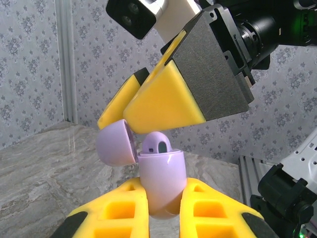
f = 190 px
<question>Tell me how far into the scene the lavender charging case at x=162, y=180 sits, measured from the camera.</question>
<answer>Maybe 7.7 cm.</answer>
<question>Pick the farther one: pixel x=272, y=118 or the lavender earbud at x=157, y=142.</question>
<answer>That would be pixel x=272, y=118.</answer>
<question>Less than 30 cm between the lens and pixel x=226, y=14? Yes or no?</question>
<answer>yes</answer>
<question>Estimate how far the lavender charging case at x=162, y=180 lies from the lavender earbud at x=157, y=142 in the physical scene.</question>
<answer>Around 1.5 cm, point to point.</answer>
